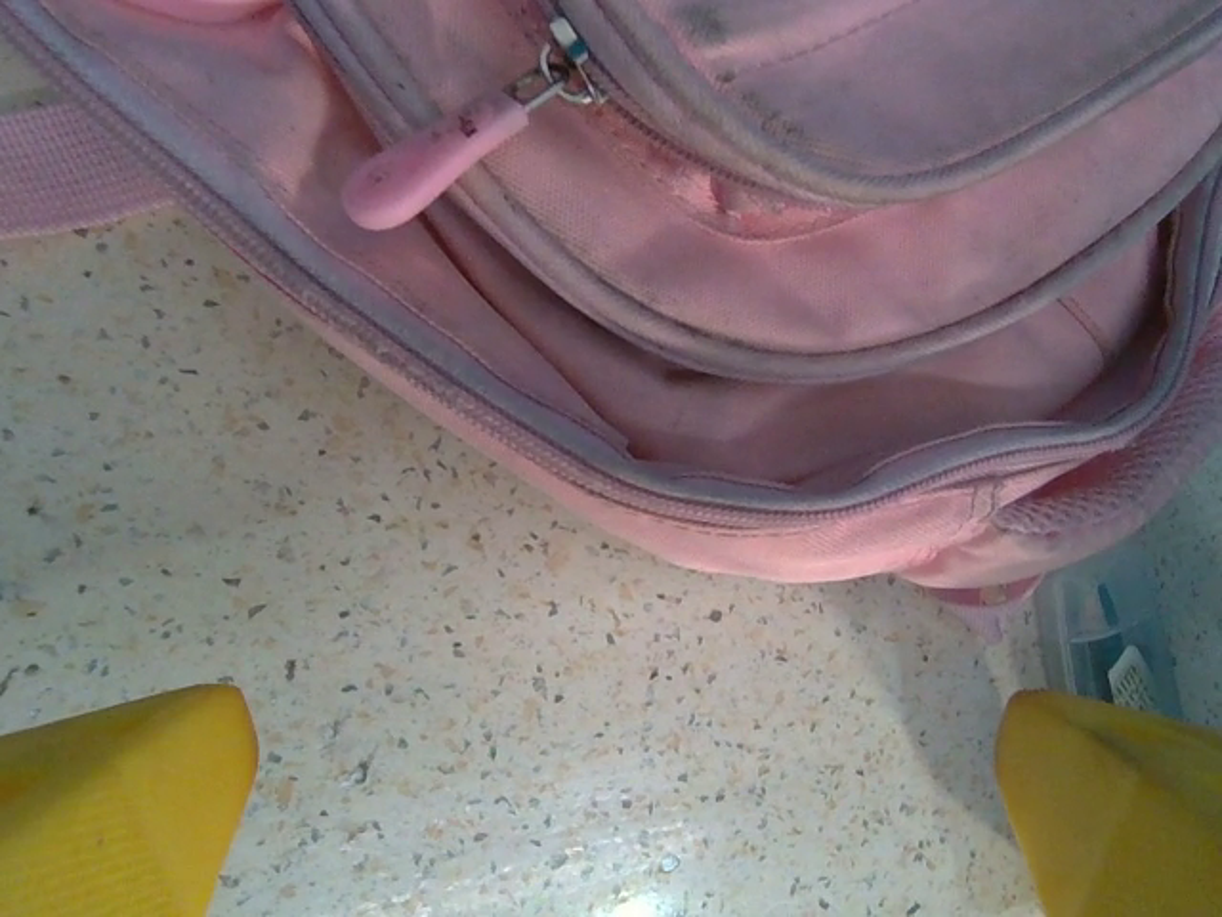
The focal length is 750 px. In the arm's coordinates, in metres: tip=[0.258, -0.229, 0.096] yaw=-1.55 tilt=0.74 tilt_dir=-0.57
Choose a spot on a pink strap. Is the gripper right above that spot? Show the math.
Pink strap: pixel (65, 176)
Where the gripper would land: (454, 649)
Offset right in the picture ≈ -0.080 m
Offset up in the picture ≈ 0.095 m
Picture right, in the arm's axes = (cos(yaw), sin(yaw)) = (cos(-1.55), sin(-1.55)) = (0.021, -1.000)
Picture up, in the arm's axes = (-sin(yaw), cos(yaw)) = (1.000, 0.021)
Move = offset right × picture right + offset up × picture up = -0.080 × (0.021, -1.000) + 0.095 × (1.000, 0.021) = (0.093, 0.082) m
Goal = tip + move = (0.258, -0.229) + (0.093, 0.082) = (0.351, -0.147) m
Distance to move = √(0.093² + 0.082²) = 0.124 m
Lined up (within 0.02 m)? 0.124 ≥ 0.02, so no
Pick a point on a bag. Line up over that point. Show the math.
Bag: pixel (816, 291)
Where the gripper would land: (454, 649)
Offset right in the picture ≈ 0.049 m
Offset up in the picture ≈ 0.070 m
Picture right, in the arm's axes = (cos(yaw), sin(yaw)) = (cos(-1.55), sin(-1.55)) = (0.021, -1.000)
Picture up, in the arm's axes = (-sin(yaw), cos(yaw)) = (1.000, 0.021)
Move = offset right × picture right + offset up × picture up = 0.049 × (0.021, -1.000) + 0.070 × (1.000, 0.021) = (0.071, -0.048) m
Goal = tip + move = (0.258, -0.229) + (0.071, -0.048) = (0.329, -0.277) m
Distance to move = √(0.071² + (-0.048)²) = 0.086 m
Lined up before moving (within 0.02 m)? 0.086 ≥ 0.02, so no
